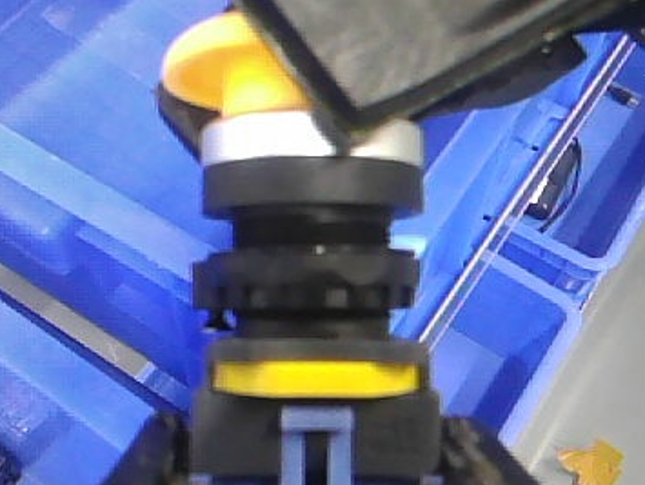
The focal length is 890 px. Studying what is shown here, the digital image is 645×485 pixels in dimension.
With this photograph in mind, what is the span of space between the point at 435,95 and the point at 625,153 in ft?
3.988

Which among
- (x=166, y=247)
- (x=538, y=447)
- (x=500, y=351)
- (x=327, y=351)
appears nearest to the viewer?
(x=327, y=351)

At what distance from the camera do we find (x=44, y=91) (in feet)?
1.688

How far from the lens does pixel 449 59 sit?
0.099 metres

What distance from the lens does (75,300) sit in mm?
415

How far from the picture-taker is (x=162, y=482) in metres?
0.104

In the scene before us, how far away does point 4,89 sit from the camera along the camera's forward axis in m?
0.512

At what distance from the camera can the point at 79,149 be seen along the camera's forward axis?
1.629ft

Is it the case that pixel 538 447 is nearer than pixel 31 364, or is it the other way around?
pixel 31 364

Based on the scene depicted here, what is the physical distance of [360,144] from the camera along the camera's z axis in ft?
0.355

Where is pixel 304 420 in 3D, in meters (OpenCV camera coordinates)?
(-0.002, 0.022, 0.107)

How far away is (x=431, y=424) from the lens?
11.2 cm

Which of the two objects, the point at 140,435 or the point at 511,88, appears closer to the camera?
the point at 140,435

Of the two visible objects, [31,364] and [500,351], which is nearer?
[31,364]

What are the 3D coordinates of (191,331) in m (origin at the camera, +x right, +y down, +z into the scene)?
(-0.047, 0.032, 0.320)

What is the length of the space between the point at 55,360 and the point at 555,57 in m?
0.169

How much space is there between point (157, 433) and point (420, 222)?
19.1 cm

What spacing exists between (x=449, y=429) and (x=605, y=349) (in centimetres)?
126.8

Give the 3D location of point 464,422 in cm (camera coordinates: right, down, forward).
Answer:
(1.9, 2.4, 11.9)

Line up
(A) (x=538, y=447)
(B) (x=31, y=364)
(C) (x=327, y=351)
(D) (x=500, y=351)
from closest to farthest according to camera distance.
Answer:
(C) (x=327, y=351), (B) (x=31, y=364), (D) (x=500, y=351), (A) (x=538, y=447)

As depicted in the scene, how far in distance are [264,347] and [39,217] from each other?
0.220 m

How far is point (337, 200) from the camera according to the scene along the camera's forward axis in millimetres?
107
